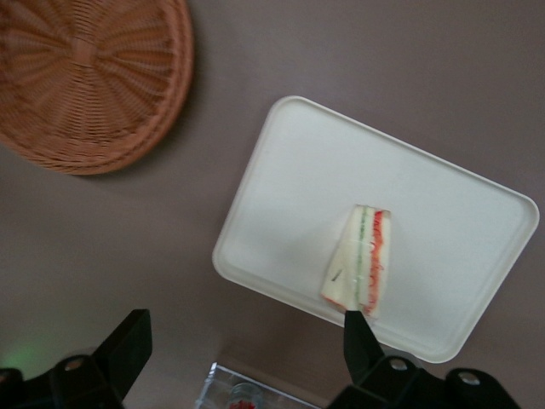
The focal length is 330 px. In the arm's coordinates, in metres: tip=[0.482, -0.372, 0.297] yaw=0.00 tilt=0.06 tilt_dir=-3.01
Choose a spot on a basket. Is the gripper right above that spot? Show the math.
Basket: at (95, 72)
Spot straight below the gripper: (278, 210)
Gap right in the image ~ -0.228 m
Gap up in the image ~ 0.179 m
Image right, in the arm's axes = (cos(yaw), sin(yaw)) = (cos(0.00), sin(0.00)) = (1.000, 0.000)
Image up, in the arm's axes = (-sin(yaw), cos(yaw)) = (0.000, 1.000)
Move = gap right * image right + gap up * image up = -0.228 * (1.000, 0.000) + 0.179 * (0.000, 1.000) = (-0.228, 0.179) m
Goal = tip + move = (0.482, -0.372) + (-0.228, 0.179) = (0.254, -0.193) m
Length of the move = sqrt((-0.228)**2 + 0.179**2) = 0.290 m
Lined up (within 0.02 m)? 0.290 >= 0.02, so no
